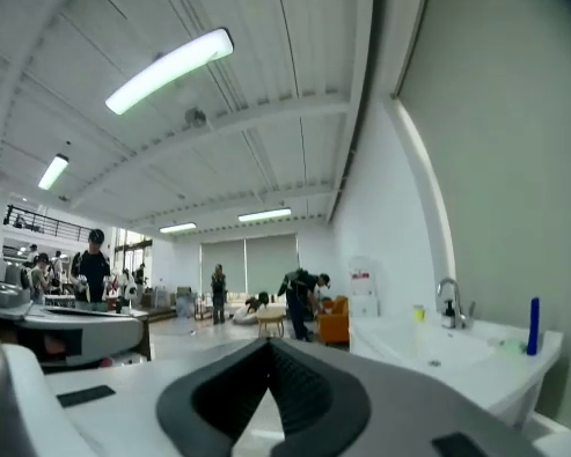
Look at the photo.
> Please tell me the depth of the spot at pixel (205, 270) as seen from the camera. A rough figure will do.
approx. 5.0 m
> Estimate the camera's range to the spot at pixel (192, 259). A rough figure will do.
approx. 4.8 m
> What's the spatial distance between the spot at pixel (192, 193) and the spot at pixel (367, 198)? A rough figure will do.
approx. 3.2 m
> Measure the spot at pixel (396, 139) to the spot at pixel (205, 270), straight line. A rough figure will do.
approx. 5.4 m
